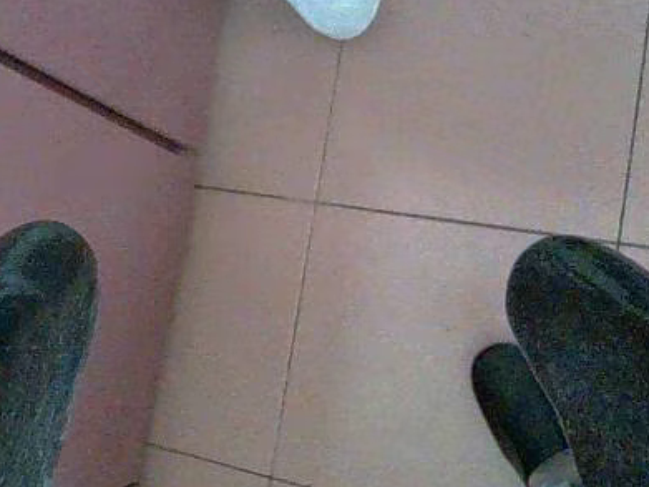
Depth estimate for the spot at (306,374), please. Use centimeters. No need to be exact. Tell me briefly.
The spot at (306,374) is at a depth of 73 centimeters.

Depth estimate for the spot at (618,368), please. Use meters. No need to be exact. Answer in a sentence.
Seen from the camera, the spot at (618,368) lies at a depth of 0.08 meters.

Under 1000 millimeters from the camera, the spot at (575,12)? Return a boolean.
True

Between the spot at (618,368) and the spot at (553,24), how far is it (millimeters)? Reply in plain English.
Straight-line distance, the spot at (553,24) to the spot at (618,368): 667 millimeters.

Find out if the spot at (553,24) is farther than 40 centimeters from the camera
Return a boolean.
True

